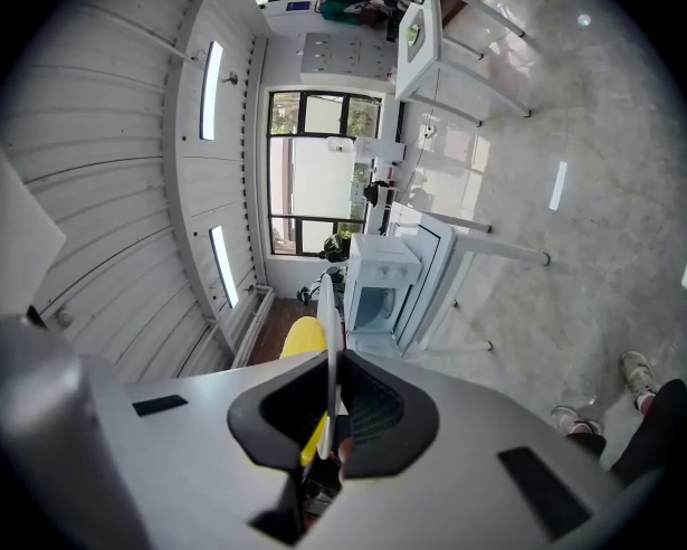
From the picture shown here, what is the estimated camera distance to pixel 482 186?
1020mm

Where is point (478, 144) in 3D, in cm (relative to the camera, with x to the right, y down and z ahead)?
(112.9, -107.2, 95.9)

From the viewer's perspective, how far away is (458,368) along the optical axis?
1.151 metres

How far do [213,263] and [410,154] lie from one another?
11.258 ft

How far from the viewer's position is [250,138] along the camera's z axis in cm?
228.5

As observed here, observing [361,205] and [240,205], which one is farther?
[361,205]

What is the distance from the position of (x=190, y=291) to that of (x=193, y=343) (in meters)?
0.720

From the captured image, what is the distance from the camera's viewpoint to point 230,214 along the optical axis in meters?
2.467

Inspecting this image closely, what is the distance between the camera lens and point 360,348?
2.455ft

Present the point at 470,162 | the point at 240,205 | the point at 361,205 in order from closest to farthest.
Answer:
the point at 470,162 → the point at 240,205 → the point at 361,205

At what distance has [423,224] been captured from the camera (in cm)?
62.3

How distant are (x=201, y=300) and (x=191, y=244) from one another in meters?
0.787

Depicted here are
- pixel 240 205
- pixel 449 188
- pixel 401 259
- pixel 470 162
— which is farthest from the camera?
pixel 240 205

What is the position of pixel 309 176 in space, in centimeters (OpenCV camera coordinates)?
(-68.4, -202.1, 311.1)

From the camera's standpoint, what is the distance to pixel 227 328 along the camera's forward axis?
8.608ft

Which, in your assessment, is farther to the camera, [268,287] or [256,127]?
[268,287]

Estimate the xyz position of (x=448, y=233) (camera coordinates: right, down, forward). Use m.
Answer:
(0.334, -0.131, 0.478)

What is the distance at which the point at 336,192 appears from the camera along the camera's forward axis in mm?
3307

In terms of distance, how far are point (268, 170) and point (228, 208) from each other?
1267 mm

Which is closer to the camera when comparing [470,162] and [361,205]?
[470,162]

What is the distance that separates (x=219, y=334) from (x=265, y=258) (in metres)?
1.998

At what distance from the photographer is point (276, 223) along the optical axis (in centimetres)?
356.7

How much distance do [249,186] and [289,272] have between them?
81.09 inches
